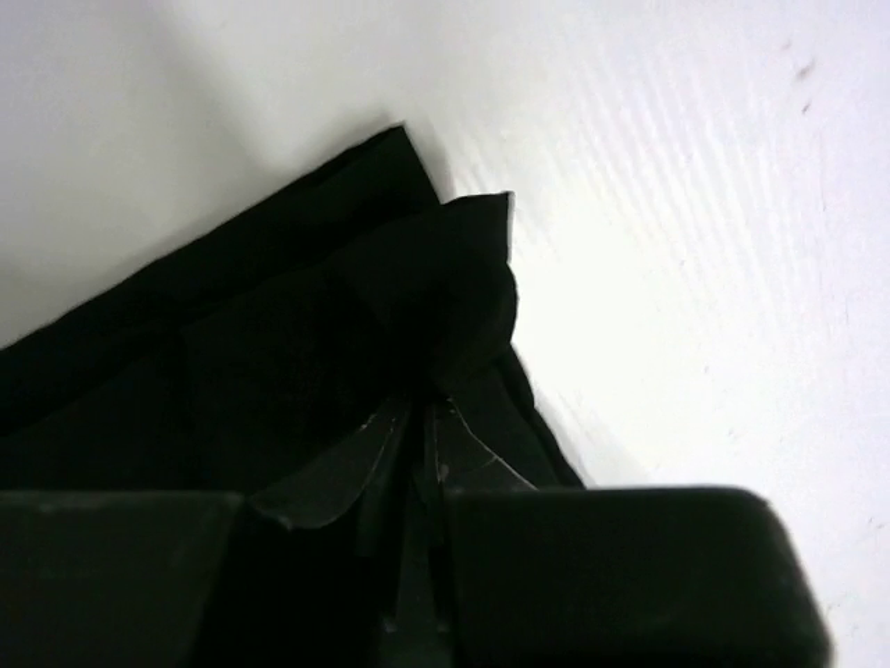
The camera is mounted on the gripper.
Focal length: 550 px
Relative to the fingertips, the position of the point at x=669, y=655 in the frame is lower.
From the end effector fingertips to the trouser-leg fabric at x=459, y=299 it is 2.9 cm.
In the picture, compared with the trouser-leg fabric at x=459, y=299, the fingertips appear lower.
